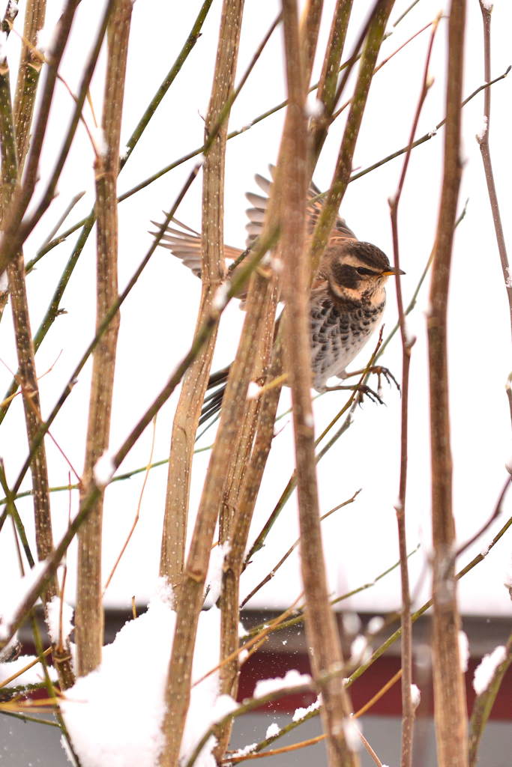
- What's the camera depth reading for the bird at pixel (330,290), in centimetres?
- Approximately 79.5 centimetres.
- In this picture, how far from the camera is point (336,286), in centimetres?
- 79.5 centimetres from the camera.
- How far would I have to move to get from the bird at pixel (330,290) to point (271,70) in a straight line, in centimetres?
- Estimated: 30.1 centimetres.
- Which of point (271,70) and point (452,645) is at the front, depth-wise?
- Point (452,645) is in front.
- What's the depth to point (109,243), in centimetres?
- Roughly 45.0 centimetres from the viewpoint.
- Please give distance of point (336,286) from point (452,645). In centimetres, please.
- Around 41.5 centimetres, point to point.
